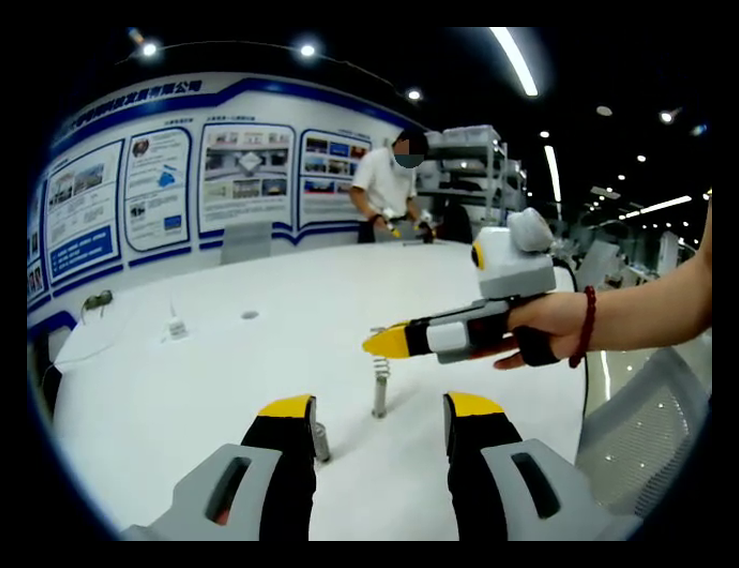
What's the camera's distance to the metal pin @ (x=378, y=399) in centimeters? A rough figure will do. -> That's 22 cm.
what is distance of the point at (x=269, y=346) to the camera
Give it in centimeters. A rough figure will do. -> It's 35 cm away.
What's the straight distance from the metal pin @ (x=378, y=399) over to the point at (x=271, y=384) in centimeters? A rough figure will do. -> Estimated: 15 cm.
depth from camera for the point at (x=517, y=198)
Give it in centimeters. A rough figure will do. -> It's 272 cm away.
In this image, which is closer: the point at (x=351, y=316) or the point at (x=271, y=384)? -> It's the point at (x=271, y=384).
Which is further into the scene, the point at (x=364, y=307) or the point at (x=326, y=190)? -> It would be the point at (x=326, y=190).
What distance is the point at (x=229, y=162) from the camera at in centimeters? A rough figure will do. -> It's 149 cm away.
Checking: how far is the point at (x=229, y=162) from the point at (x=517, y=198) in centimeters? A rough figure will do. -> Somewhere around 365 cm.
